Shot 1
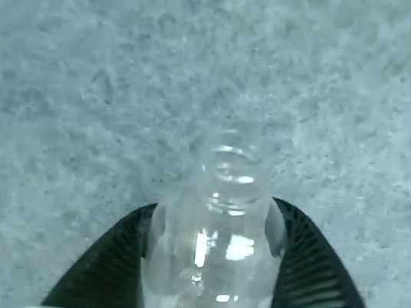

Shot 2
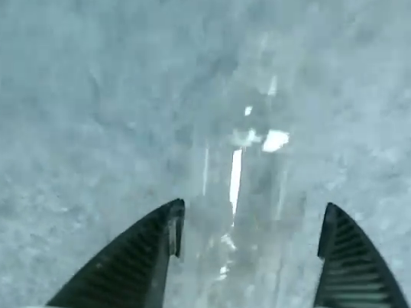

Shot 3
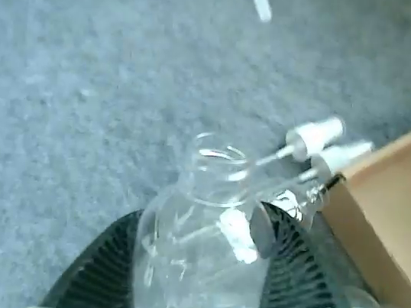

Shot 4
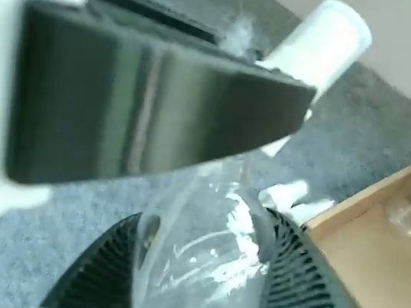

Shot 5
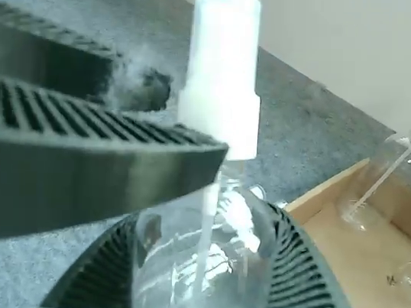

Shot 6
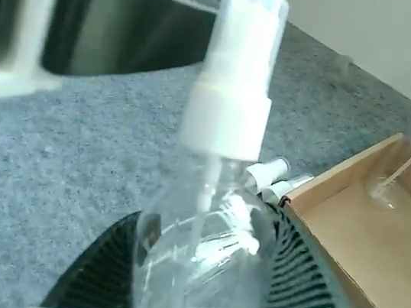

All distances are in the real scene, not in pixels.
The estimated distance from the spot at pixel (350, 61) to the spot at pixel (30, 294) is 17.0 inches.
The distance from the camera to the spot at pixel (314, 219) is 10.4 inches.
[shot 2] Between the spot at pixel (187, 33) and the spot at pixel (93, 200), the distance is 3.1 inches.
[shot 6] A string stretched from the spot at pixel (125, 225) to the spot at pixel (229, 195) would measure 1.3 inches.
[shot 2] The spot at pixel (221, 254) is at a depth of 6.2 inches.
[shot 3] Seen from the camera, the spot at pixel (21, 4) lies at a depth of 10.9 inches.
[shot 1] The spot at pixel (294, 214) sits 4.5 inches from the camera.
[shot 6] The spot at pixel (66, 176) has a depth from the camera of 9.9 inches.
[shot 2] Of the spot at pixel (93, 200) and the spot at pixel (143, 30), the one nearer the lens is the spot at pixel (143, 30).
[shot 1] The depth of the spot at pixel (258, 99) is 4.6 inches.
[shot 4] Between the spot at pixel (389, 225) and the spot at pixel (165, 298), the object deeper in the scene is the spot at pixel (389, 225).
